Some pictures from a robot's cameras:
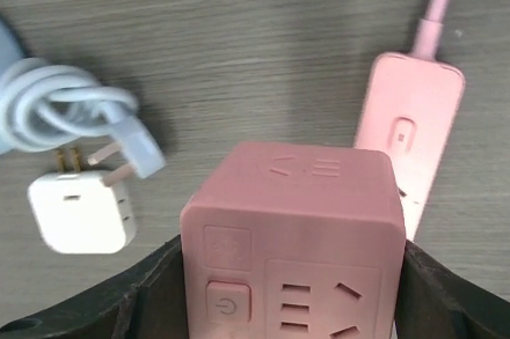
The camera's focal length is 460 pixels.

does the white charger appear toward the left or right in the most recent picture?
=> Left.
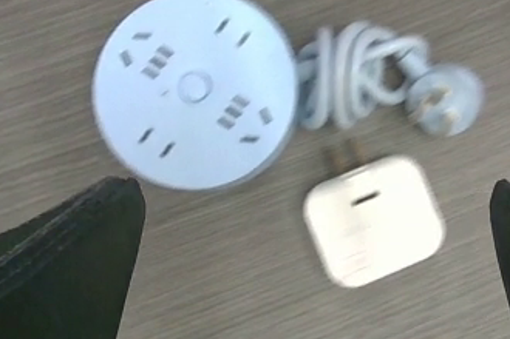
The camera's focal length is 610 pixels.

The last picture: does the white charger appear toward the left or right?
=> Right.
